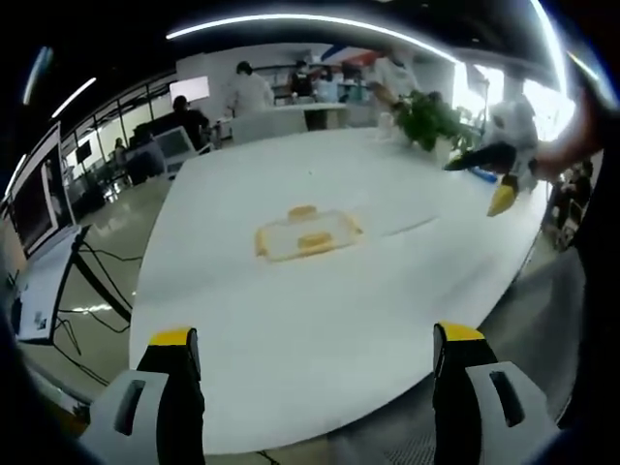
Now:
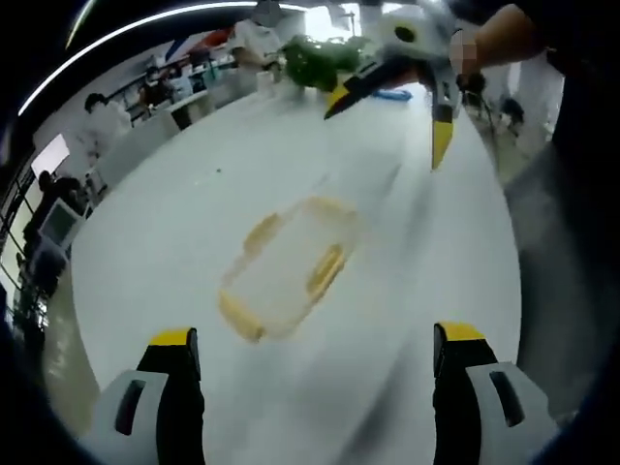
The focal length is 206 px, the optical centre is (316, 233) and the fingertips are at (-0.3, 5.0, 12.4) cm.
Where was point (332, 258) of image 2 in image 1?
[322, 238]
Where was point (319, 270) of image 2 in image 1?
[307, 238]
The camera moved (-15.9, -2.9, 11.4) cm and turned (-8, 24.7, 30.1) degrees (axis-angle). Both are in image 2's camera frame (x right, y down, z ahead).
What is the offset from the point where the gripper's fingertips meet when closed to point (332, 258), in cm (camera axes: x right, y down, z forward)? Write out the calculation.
Match in image 1: (322, 238)
Lens distortion: small
Corrected for the turn = (322, 238) rotated by (8, -24.7, -30.1) degrees = (226, 230)
Disparity in x = 226 - 332 = -106 px
Pixels from centre = 226 - 316 = -90 px
Depth = (focal length * move right - pixels from centre * move ahead) / disparity = (206 * (-15.9) - (-90) * 11.4) / (-106) = (-3275.4 - (-1026)) / (-106) = -2249.4 / (-106) = 21.2 cm
Right of the camera = (x - centre x) * depth / focal length = (332 - 316) * 21.2 / 206 = 1.6 cm
Down from the camera = (y - centre y) * depth / focal length = (258 - 233) * 21.2 / 206 = 2.6 cm
From the fingertips = (right, down, depth) - fingertips = (1.6, 2.6, 21.2) - (-0.3, 5.0, 12.4) = (1.9, -2.4, 8.8) cm
Between the fingers? no
